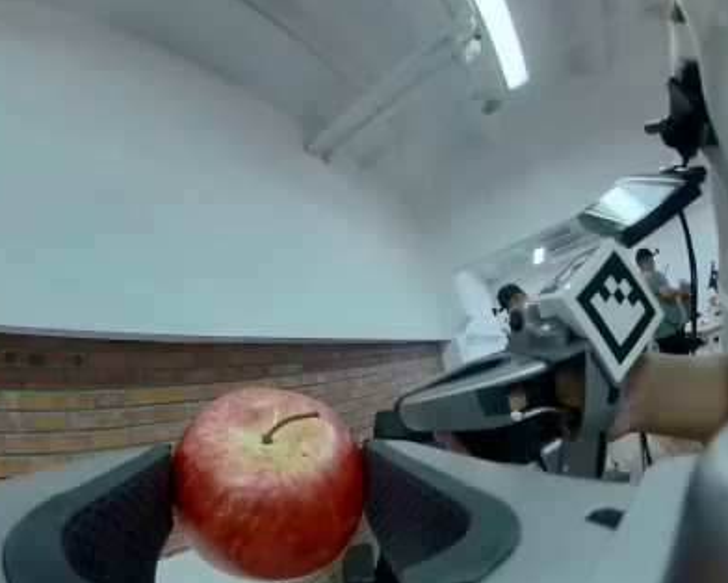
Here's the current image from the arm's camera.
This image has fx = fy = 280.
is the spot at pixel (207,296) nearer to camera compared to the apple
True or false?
false
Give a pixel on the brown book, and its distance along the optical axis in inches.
not found
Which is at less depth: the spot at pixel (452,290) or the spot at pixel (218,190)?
spot at pixel (218,190)
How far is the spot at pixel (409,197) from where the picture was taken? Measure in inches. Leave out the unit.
135.2
